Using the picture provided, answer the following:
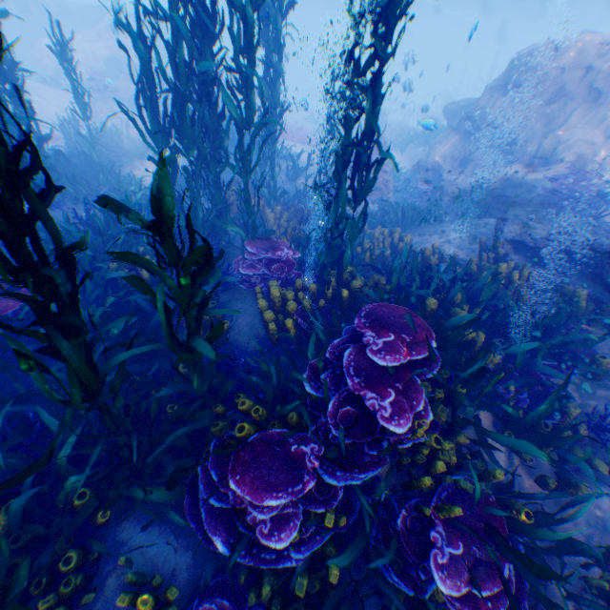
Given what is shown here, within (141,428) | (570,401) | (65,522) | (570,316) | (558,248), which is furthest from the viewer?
(558,248)

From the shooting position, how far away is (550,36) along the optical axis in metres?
53.3

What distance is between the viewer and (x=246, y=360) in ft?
14.9

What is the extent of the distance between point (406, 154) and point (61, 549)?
2181cm

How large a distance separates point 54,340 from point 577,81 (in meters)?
15.5

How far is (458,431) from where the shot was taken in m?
3.66

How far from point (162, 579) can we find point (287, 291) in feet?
13.0

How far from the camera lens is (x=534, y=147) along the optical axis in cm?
1090

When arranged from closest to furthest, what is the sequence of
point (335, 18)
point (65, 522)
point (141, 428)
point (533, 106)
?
point (65, 522) → point (141, 428) → point (533, 106) → point (335, 18)

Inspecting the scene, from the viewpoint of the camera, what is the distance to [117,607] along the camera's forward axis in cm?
290

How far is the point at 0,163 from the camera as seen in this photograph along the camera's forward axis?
1537 mm

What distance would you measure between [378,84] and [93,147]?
28.5 feet

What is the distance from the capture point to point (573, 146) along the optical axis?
33.2 feet

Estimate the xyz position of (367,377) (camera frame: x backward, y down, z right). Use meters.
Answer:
(-3.11, 0.74, 0.64)

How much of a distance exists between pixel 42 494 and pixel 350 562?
3.02m

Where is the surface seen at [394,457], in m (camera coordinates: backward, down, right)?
(-3.62, 1.81, 1.06)

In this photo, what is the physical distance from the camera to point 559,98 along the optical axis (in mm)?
10570

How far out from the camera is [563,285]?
18.2 ft

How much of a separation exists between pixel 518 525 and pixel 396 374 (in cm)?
176

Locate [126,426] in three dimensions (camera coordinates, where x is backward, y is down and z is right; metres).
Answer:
(-3.18, 1.27, -1.86)

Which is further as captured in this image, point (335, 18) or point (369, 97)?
point (335, 18)

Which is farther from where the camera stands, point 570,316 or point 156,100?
point 156,100

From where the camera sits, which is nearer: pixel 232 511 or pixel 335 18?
pixel 232 511
